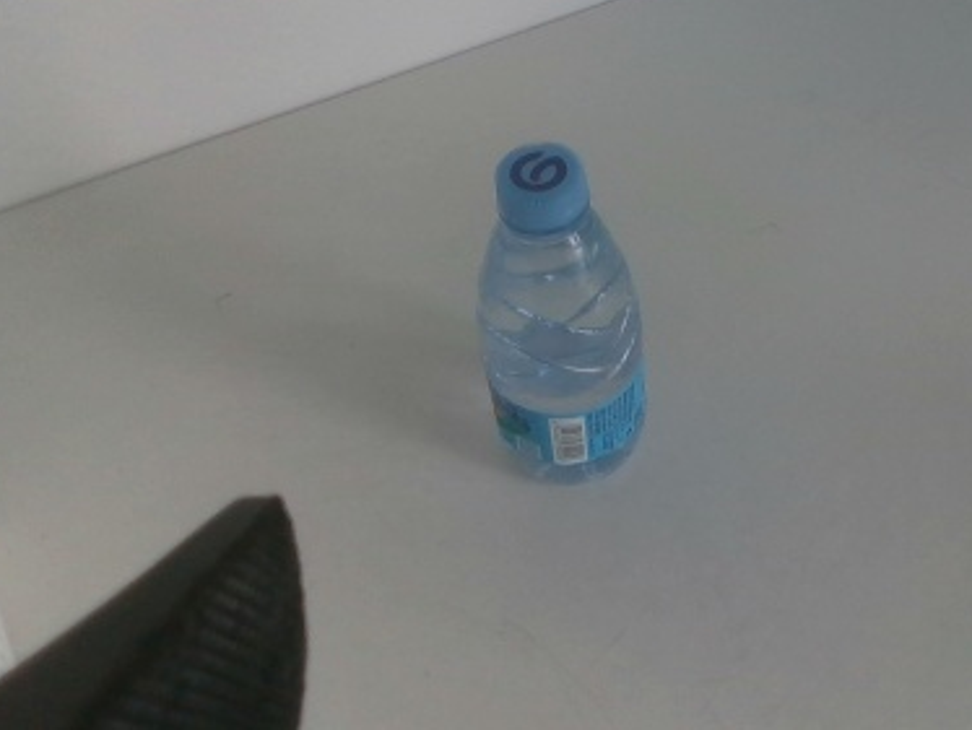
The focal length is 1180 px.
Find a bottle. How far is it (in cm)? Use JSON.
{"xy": [567, 339], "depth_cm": 43.1}
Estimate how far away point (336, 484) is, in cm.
51.0
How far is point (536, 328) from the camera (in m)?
0.428
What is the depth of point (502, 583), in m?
0.475
